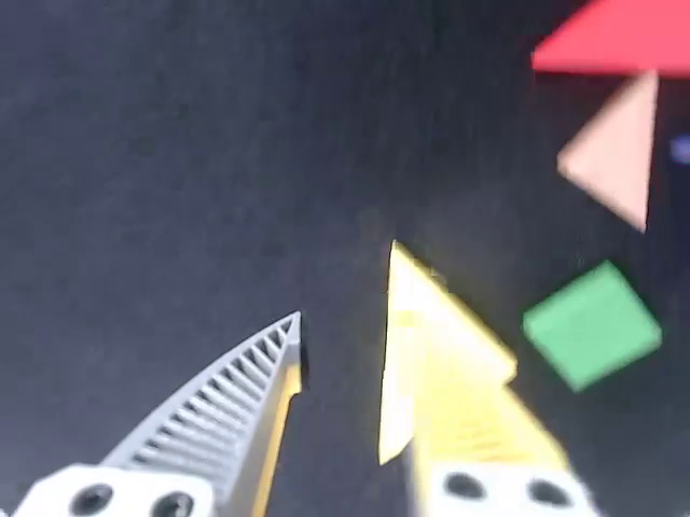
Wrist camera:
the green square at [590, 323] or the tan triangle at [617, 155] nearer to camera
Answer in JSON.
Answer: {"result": "tan triangle"}
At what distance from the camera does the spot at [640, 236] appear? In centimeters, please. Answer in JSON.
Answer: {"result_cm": 16.5}
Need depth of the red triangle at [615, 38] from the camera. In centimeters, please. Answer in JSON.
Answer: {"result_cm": 13.8}
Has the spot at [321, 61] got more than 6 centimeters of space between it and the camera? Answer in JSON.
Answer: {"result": true}
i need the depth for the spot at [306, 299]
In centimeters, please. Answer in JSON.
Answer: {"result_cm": 17.5}
